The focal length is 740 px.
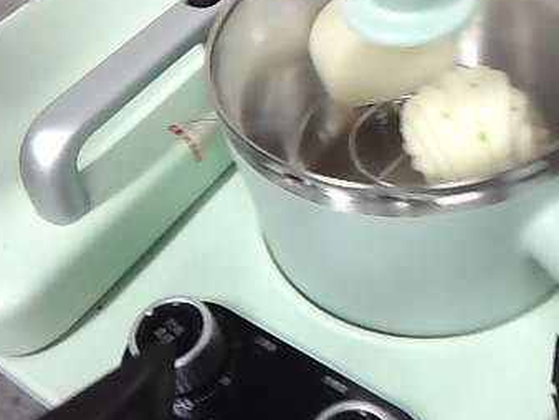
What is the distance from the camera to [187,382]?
0.956ft

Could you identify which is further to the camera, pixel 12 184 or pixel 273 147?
pixel 12 184

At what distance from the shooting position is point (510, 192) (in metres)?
0.231

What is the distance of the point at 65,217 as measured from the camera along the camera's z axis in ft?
1.045

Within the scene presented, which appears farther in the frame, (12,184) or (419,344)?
(12,184)

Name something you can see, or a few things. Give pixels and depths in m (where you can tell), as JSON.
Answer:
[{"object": "smooth bun", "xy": [356, 57], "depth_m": 0.319}, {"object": "glass lid", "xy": [422, 63]}, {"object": "swirled bun", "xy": [475, 126], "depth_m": 0.276}]

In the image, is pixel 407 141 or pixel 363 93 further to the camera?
pixel 363 93

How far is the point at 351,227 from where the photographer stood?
0.812ft

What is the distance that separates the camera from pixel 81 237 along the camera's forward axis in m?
0.319

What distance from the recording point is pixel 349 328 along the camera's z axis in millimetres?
304

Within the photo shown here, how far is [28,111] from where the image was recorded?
376mm

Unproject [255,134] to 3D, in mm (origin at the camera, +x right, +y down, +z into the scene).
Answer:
(-9, -30, 296)

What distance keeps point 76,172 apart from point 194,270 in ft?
0.213

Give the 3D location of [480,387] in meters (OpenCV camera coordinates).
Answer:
(0.075, 0.067, 0.277)

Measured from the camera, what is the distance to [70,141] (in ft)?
1.009

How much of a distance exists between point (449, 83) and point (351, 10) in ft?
0.179

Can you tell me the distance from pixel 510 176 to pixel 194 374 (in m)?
0.142

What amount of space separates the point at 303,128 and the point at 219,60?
56 millimetres
